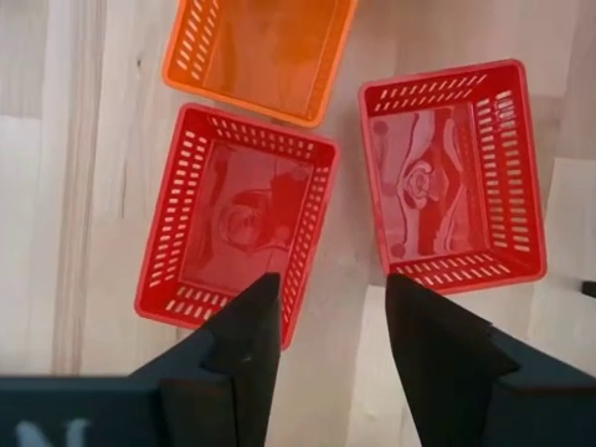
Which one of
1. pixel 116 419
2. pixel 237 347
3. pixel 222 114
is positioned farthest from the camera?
pixel 222 114

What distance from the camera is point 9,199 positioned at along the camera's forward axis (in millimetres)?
327

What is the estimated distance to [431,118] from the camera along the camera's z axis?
329 millimetres

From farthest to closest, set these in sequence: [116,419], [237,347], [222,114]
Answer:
[222,114] → [237,347] → [116,419]

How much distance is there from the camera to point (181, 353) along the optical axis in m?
0.063

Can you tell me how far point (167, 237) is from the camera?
0.293 metres

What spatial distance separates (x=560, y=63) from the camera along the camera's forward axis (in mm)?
330

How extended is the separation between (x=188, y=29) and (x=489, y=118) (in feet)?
0.764

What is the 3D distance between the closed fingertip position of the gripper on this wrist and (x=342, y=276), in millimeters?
232

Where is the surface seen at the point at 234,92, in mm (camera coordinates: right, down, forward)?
(-51, -105, 322)

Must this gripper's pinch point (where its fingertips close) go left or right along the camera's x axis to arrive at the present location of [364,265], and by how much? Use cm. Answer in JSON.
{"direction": "right", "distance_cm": 4.7}

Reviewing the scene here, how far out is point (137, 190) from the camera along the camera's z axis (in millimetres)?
328

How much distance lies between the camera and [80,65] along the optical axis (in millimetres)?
319

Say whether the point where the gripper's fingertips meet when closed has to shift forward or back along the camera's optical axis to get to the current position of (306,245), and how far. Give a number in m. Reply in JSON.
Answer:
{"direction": "forward", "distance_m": 0.186}

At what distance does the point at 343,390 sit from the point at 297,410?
0.142ft

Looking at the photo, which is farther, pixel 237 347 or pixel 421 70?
pixel 421 70

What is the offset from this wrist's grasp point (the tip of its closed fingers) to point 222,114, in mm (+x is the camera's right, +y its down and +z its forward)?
(-59, -92, 162)

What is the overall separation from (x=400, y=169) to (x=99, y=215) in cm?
25.0

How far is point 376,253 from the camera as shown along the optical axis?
338mm

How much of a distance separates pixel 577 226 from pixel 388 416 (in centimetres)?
22.9

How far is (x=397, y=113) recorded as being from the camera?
1.078ft

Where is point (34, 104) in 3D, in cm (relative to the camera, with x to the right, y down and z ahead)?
(-21.4, -9.6, 32.1)

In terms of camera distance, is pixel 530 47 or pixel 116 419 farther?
pixel 530 47

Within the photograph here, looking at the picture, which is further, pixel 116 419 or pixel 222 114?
pixel 222 114

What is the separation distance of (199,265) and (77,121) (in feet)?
0.502

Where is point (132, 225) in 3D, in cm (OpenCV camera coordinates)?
(-13.7, 0.2, 33.0)

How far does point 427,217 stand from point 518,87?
115 mm
